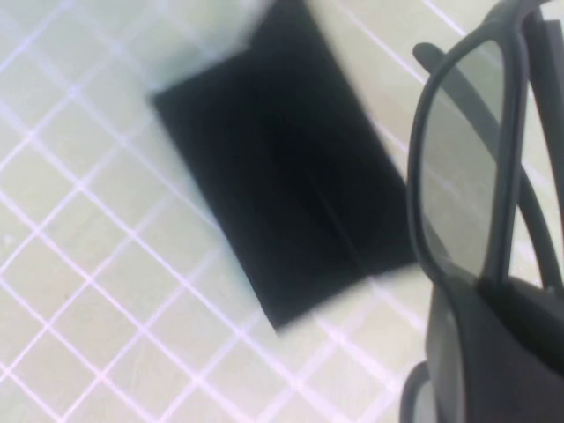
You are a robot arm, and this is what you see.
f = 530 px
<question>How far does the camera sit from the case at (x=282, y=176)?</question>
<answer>13.6 inches</answer>
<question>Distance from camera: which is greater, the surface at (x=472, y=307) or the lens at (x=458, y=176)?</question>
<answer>The lens at (x=458, y=176)</answer>
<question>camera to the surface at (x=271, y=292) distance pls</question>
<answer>13.4 inches</answer>
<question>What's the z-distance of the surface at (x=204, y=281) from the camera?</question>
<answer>13.5 inches</answer>
